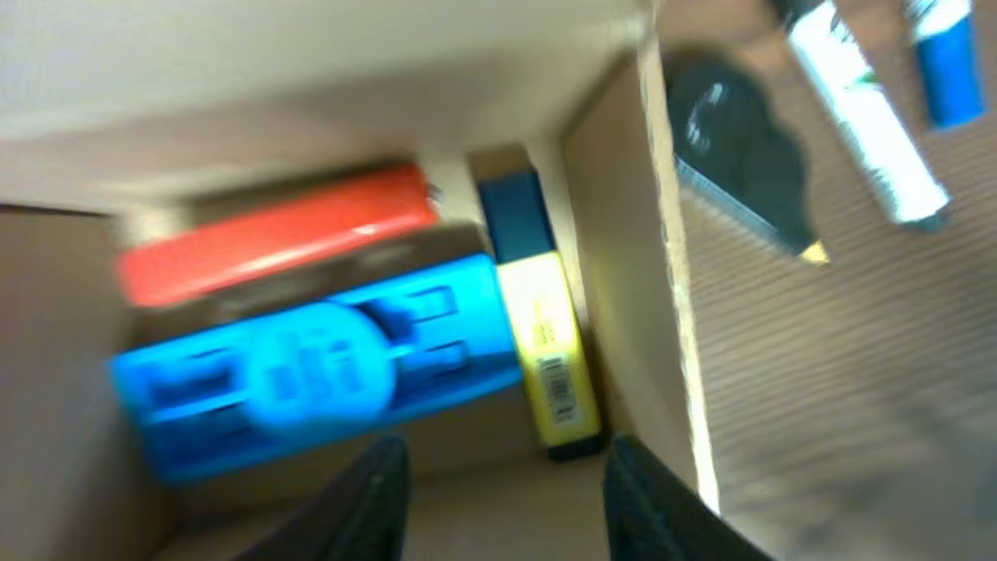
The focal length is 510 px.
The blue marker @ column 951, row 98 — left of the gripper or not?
no

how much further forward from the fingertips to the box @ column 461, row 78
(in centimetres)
6 cm

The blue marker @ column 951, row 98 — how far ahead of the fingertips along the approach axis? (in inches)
6 in

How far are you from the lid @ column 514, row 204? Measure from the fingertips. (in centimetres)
11 cm

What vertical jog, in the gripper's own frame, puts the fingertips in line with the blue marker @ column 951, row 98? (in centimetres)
up by 5 cm

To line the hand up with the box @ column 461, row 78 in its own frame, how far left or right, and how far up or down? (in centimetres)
left by 1 cm, up by 6 cm

